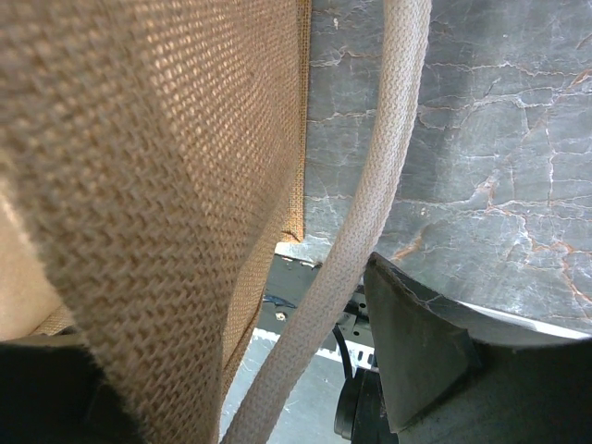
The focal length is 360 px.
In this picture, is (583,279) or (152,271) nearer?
(152,271)

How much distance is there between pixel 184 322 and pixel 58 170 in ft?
0.128

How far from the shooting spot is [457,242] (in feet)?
0.936

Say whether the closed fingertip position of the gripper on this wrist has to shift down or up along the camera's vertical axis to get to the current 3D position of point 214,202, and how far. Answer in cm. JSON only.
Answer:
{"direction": "up", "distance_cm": 2.2}

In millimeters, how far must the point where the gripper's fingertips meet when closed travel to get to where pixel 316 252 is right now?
188

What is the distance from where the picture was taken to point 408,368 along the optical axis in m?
0.093

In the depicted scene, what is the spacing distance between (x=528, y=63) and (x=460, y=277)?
0.167 meters

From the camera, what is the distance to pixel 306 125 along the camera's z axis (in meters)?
0.275

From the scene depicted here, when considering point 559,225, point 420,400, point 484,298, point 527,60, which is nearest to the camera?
point 420,400

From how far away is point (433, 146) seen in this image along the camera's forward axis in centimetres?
25.3

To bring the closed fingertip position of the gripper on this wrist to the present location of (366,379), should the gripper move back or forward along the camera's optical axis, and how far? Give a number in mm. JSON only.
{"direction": "forward", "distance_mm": 100}

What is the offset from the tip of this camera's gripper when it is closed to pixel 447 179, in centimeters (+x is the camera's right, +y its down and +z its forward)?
(11.2, -4.8, 11.3)

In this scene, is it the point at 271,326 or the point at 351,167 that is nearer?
the point at 351,167

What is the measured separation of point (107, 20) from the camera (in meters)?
0.054

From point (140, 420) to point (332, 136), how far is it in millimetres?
239

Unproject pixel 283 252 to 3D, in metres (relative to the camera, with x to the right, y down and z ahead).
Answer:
(-0.012, 0.029, 0.350)

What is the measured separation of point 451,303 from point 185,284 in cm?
6.7

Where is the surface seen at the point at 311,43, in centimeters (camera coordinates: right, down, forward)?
(1.0, -12.2, 24.4)

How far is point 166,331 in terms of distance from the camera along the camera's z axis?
6.8cm

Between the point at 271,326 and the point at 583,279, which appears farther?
the point at 271,326

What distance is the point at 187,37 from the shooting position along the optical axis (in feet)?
0.255

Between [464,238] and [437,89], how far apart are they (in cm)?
11.7

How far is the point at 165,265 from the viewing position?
0.067 metres

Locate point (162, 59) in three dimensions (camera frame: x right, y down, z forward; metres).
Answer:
(-0.025, -0.031, 0.068)

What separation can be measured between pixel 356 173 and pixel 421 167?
4.8cm

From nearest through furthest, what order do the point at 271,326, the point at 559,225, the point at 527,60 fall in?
the point at 527,60, the point at 559,225, the point at 271,326

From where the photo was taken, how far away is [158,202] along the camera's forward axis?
6.6 centimetres
